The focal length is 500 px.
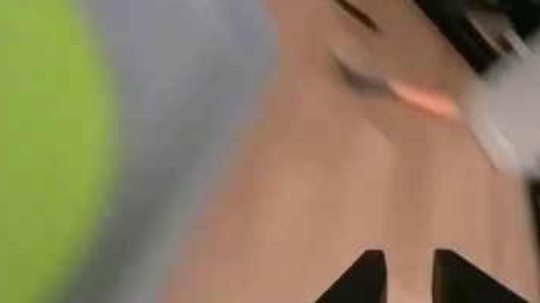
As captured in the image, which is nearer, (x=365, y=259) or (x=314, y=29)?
(x=365, y=259)

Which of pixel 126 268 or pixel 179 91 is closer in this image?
pixel 126 268

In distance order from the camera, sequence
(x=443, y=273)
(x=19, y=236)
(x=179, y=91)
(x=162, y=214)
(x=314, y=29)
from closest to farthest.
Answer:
(x=443, y=273) → (x=19, y=236) → (x=162, y=214) → (x=179, y=91) → (x=314, y=29)

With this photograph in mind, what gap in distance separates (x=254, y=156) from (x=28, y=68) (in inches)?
5.07

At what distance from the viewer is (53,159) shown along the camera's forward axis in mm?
223

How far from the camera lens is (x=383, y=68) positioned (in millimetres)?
492

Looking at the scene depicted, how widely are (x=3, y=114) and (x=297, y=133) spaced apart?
18.2 centimetres

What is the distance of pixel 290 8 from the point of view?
16.93 inches

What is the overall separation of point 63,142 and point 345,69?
271 mm

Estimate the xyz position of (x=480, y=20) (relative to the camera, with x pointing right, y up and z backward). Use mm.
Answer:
(309, 193, -701)

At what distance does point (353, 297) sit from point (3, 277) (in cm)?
15.3

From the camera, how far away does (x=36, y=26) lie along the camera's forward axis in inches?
9.44

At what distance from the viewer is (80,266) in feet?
0.71

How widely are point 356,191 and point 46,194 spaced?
0.697 feet

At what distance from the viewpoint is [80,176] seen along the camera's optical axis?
0.22m

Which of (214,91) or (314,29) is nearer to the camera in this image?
(214,91)

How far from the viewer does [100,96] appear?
236 mm

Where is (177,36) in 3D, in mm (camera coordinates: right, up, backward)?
(-54, 70, -321)

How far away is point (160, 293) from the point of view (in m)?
0.23

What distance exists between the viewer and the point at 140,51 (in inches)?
11.64

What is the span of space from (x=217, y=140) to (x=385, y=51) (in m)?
0.30

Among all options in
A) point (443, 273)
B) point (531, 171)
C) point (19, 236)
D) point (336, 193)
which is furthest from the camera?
point (531, 171)

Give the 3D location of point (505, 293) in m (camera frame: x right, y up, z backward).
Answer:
(0.038, -0.023, -0.074)
